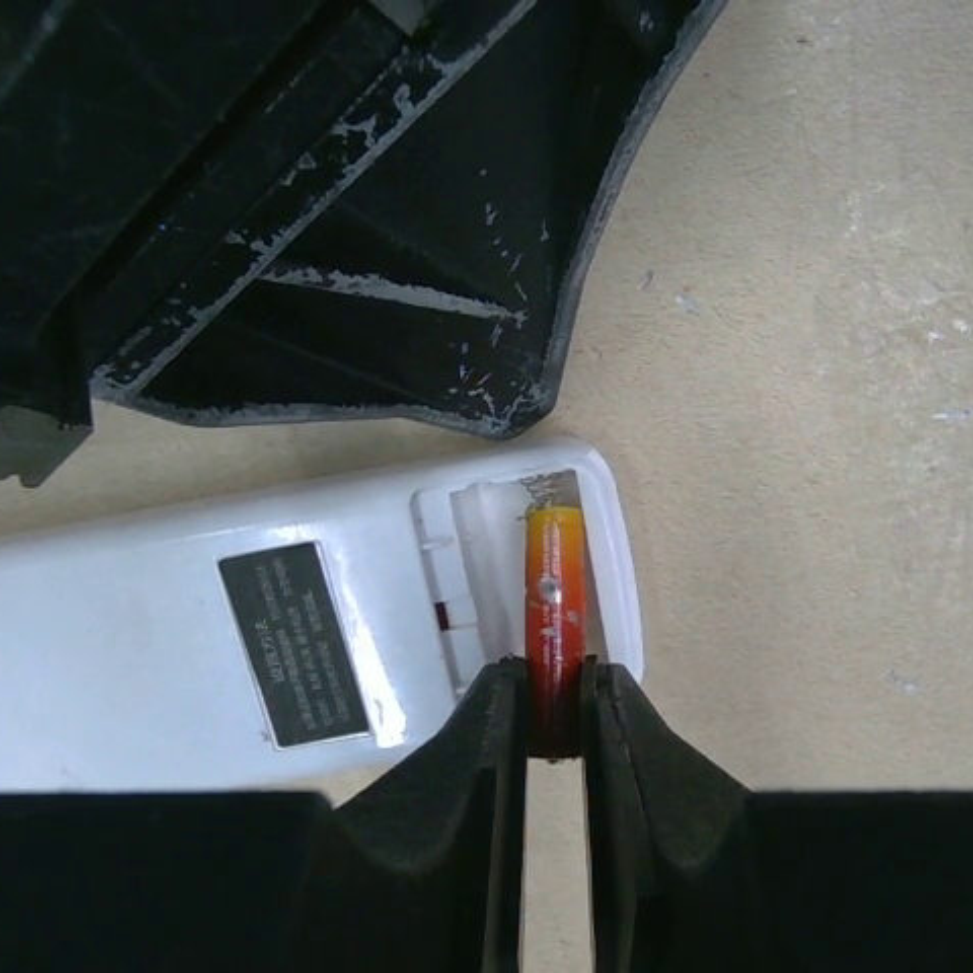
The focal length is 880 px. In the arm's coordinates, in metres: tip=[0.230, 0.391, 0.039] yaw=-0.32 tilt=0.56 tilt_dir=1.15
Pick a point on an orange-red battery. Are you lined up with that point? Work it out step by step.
Orange-red battery: at (554, 588)
Going straight down, the gripper lands at: (551, 599)
Error right in the picture: about -0.001 m
Error up in the picture: about 0.011 m
Picture right, in the arm's axes = (cos(yaw), sin(yaw)) = (cos(-0.32), sin(-0.32)) = (0.949, -0.315)
Picture up, in the arm's axes = (-sin(yaw), cos(yaw)) = (0.315, 0.949)
Move = error right * picture right + error up * picture up = -0.001 * (0.949, -0.315) + 0.011 * (0.315, 0.949) = (0.003, 0.011) m
Goal = tip + move = (0.230, 0.391) + (0.003, 0.011) = (0.233, 0.402) m
Distance to move = sqrt(0.003^2 + 0.011^2) = 0.011 m
Lined up (within 0.02 m)? 0.011 < 0.02, so yes
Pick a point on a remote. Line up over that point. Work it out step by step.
Remote: at (140, 649)
Going straight down, the gripper lands at: (551, 599)
Error right in the picture: about -0.072 m
Error up in the picture: about -0.002 m
Picture right, in the arm's axes = (cos(yaw), sin(yaw)) = (cos(-0.32), sin(-0.32)) = (0.949, -0.315)
Picture up, in the arm's axes = (-sin(yaw), cos(yaw)) = (0.315, 0.949)
Move = error right * picture right + error up * picture up = -0.072 * (0.949, -0.315) + (-0.002) * (0.315, 0.949) = (-0.069, 0.021) m
Goal = tip + move = (0.230, 0.391) + (-0.069, 0.021) = (0.161, 0.412) m
Distance to move = sqrt((-0.069)^2 + 0.021^2) = 0.072 m
Already lined up (within 0.02 m)? 0.072 >= 0.02, so no
